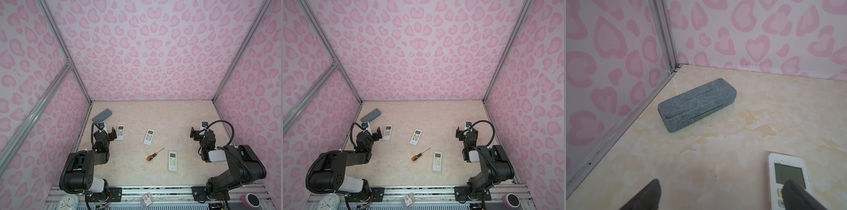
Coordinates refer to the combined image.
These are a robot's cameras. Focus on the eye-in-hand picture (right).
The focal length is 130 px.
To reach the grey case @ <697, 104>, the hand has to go left.
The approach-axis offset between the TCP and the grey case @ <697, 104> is 0.17 m.
